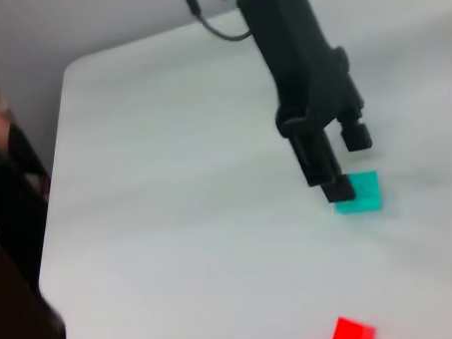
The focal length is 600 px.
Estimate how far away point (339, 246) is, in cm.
40.5
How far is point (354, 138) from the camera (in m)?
0.448
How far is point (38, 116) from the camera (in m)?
0.806
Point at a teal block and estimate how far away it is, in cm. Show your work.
Pixel: (361, 192)
Endpoints: (354, 172), (357, 213)
Apparent size = √((357 - 354)² + (213 - 172)²) = 41 px
Physical size ≈ 3.1 cm
Distance from the camera = focal length · physical size / apparent size = 600 · 3.1 / 41 = 45.4 cm
